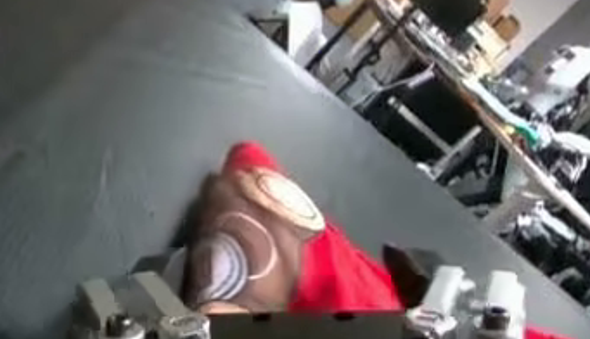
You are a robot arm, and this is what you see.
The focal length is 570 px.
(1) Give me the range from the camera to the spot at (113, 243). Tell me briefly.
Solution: The spot at (113, 243) is at a depth of 20.8 centimeters.
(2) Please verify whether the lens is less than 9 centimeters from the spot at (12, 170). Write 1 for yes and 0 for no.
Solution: 0
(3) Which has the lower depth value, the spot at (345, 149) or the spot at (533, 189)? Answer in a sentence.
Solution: Between the spot at (345, 149) and the spot at (533, 189), the one closer to the camera is the spot at (345, 149).
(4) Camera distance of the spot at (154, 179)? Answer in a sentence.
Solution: The distance between the lens and the spot at (154, 179) is 25.7 centimeters.
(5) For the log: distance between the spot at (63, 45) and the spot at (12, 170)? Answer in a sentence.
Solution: The spot at (12, 170) lies at a distance from the spot at (63, 45) of about 10.7 centimeters.
